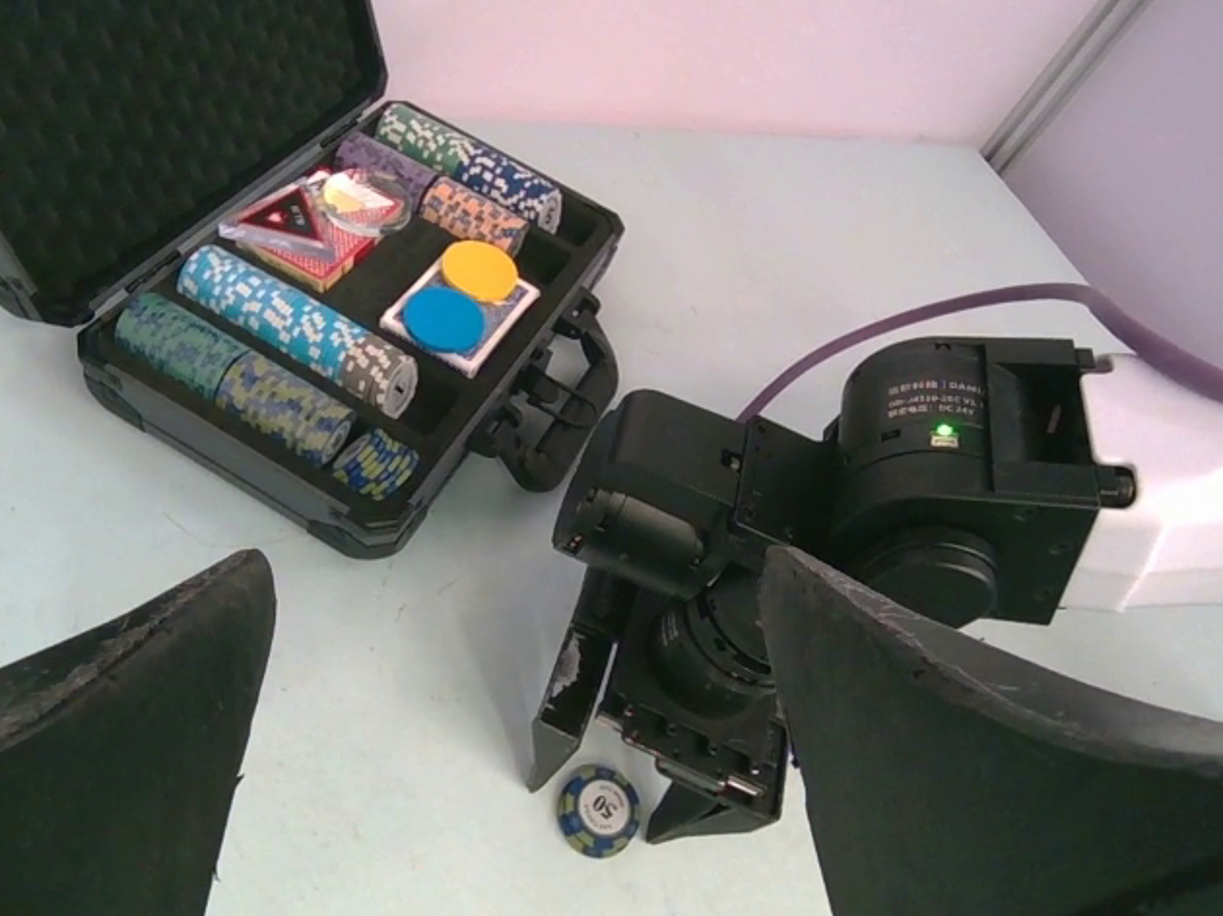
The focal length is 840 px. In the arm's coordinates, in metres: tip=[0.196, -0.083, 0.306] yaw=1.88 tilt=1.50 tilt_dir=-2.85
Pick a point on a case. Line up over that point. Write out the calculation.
Case: pixel (94, 121)
Spot straight below the gripper: (372, 869)
Offset right in the image ≈ -0.196 m
Offset up in the image ≈ 0.340 m
Image right, in the arm's axes = (cos(yaw), sin(yaw)) = (cos(1.88), sin(1.88)) = (-0.304, 0.953)
Image up, in the arm's axes = (-sin(yaw), cos(yaw)) = (-0.953, -0.304)
Move = offset right × image right + offset up × image up = -0.196 × (-0.304, 0.953) + 0.340 × (-0.953, -0.304) = (-0.264, -0.290) m
New position = tip + move = (0.196, -0.083) + (-0.264, -0.290) = (-0.068, -0.373) m
Length of the move = √((-0.264)² + (-0.290)²) = 0.392 m
Lined up already (within 0.02 m)? 0.392 ≥ 0.02, so no
